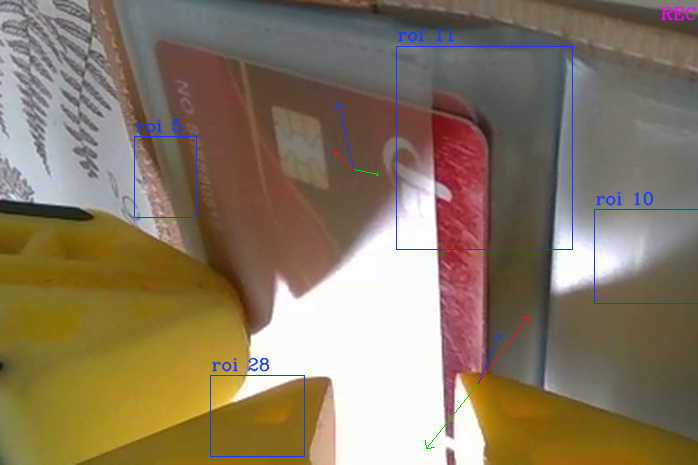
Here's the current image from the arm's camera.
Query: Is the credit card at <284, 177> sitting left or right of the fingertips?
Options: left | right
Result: left
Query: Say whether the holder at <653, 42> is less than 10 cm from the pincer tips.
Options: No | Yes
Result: Yes
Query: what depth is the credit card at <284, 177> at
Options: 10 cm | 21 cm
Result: 10 cm
